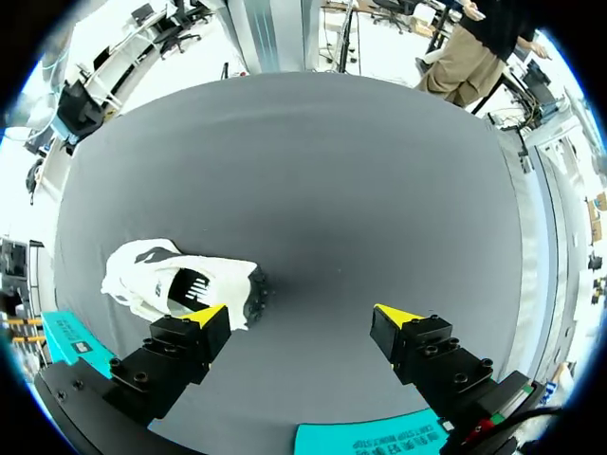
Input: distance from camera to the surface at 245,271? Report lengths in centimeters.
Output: Approx. 23.8 centimeters.
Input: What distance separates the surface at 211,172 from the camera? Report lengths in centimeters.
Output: Approx. 28.8 centimeters.
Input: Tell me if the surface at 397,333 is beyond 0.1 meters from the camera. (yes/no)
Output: No.
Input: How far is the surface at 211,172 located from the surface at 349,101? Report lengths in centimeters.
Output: Approx. 27.5 centimeters.
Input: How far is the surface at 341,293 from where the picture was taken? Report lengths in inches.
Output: Approx. 9.9 inches.
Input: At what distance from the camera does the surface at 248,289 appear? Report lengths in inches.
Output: Approx. 7.7 inches.
